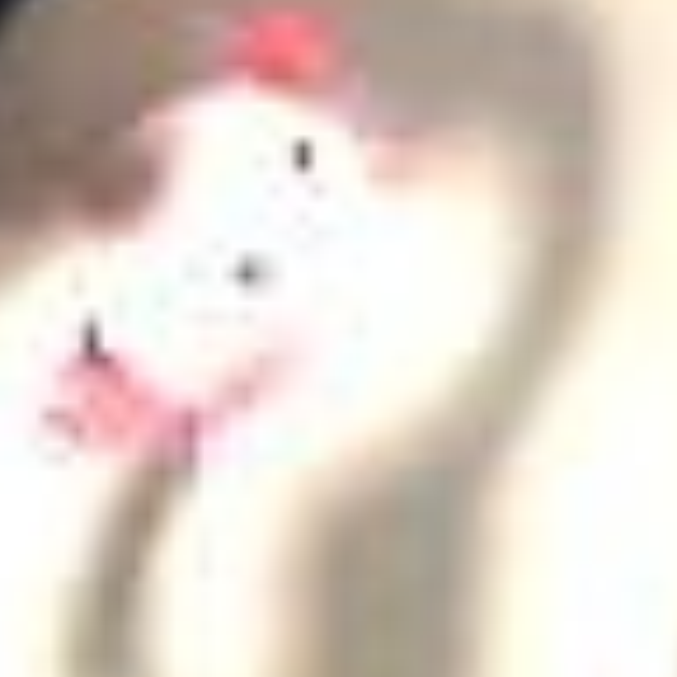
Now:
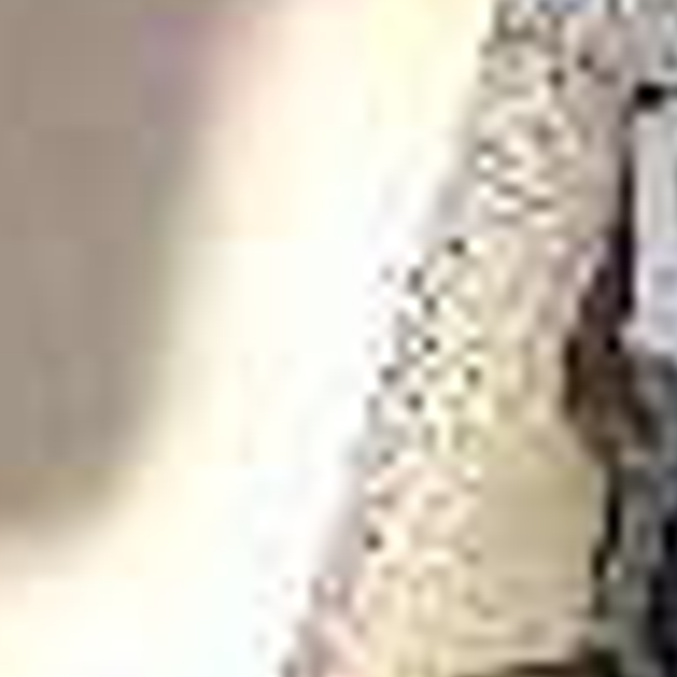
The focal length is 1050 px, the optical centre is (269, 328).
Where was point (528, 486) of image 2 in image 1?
out of view
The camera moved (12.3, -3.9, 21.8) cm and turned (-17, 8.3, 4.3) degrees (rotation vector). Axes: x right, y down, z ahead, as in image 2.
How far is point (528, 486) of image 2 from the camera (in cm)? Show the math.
Same point in image 1: out of view, so can't triangulate
Depth ≈ 104.7 cm
